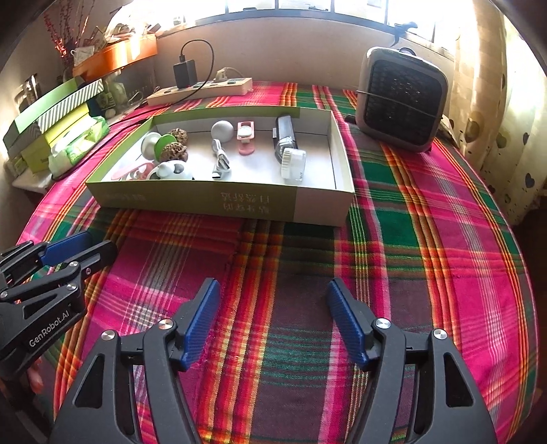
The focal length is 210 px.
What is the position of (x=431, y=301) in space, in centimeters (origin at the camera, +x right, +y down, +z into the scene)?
(11.4, 5.1, 11.1)

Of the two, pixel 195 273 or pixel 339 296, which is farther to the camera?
pixel 195 273

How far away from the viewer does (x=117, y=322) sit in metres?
0.104

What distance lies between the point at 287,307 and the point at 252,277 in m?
0.029

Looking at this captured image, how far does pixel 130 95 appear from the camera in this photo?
1.330 feet

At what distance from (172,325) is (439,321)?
16.1 centimetres

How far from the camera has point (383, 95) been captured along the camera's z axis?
191 mm

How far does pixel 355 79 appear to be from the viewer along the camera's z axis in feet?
1.338

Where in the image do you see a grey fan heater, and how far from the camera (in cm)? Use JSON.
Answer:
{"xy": [402, 102], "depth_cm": 18.3}

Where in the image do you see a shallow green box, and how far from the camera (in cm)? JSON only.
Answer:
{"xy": [218, 202], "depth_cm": 14.4}

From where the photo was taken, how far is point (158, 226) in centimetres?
15.5

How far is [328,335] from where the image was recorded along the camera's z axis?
10.5cm

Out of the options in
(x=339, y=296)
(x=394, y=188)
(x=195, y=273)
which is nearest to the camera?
(x=339, y=296)

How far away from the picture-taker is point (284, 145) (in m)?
0.179

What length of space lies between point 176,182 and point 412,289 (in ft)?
0.593

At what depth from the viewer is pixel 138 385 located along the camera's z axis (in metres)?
0.080

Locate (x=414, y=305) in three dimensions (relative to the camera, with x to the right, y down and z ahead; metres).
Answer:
(0.096, 0.052, 0.111)

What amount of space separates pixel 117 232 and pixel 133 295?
68 mm

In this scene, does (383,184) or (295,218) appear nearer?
(295,218)
